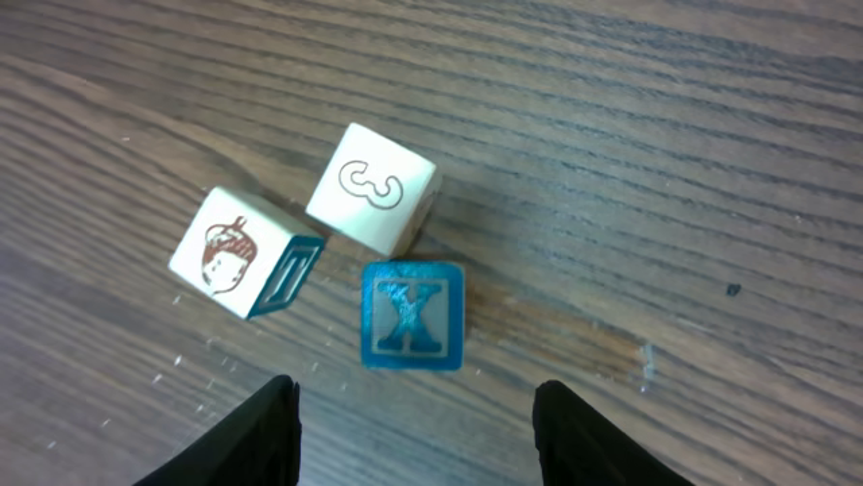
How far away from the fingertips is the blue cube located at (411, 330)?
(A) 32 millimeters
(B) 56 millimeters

(A) 32 millimeters

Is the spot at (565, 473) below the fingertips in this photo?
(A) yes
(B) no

(A) yes

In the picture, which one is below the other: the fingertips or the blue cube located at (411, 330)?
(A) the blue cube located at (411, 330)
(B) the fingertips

(B) the fingertips

